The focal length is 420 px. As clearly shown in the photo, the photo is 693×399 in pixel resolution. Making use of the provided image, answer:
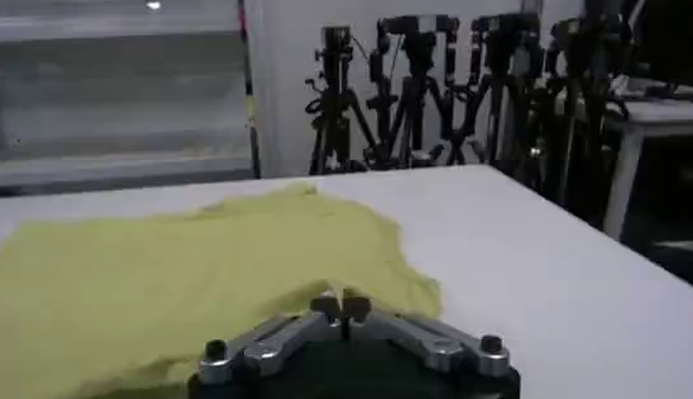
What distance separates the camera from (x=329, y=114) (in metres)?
1.232

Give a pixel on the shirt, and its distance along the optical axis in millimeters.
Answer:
(147, 291), 423 millimeters

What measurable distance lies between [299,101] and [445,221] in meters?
1.206

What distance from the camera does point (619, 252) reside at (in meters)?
0.480

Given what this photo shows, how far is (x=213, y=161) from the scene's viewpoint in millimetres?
1148

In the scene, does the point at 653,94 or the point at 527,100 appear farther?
the point at 653,94

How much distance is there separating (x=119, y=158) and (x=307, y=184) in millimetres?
745

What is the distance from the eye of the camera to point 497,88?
1.362m

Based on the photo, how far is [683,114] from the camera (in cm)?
135.7

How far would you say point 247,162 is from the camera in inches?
45.10

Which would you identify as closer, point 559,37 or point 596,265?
point 596,265

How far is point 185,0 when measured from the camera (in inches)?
55.03

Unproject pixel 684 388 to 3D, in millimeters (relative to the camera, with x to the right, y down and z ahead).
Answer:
(237, 132, 296)

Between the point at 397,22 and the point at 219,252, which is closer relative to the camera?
the point at 219,252

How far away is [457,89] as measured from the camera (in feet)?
4.811

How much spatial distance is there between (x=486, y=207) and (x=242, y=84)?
3.619ft

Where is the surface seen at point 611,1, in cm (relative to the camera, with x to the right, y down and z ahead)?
(93.6, -69.6, 153.2)

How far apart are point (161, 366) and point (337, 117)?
94.6 centimetres
